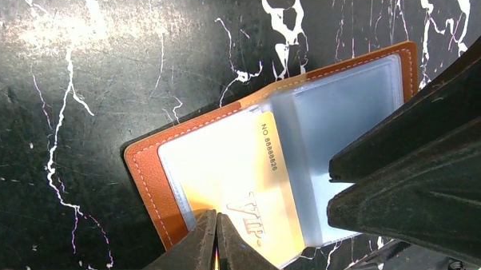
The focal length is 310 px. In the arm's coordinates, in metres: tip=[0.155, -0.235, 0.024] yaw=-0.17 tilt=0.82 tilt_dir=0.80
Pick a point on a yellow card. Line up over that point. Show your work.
Yellow card: at (228, 165)
Where the gripper would land: (215, 220)
Offset right in the picture ≈ 0.007 m
Offset up in the picture ≈ 0.026 m
Picture right, in the arm's axes = (cos(yaw), sin(yaw)) = (cos(-0.17), sin(-0.17)) = (0.986, -0.169)
Picture up, in the arm's axes = (-sin(yaw), cos(yaw)) = (0.169, 0.986)
Move = offset right × picture right + offset up × picture up = 0.007 × (0.986, -0.169) + 0.026 × (0.169, 0.986) = (0.011, 0.024) m
Target = tip + move = (0.155, -0.235) + (0.011, 0.024) = (0.166, -0.211) m
Length of the move = √(0.011² + 0.024²) = 0.026 m
Lined up before moving (within 0.02 m)? 0.026 ≥ 0.02, so no
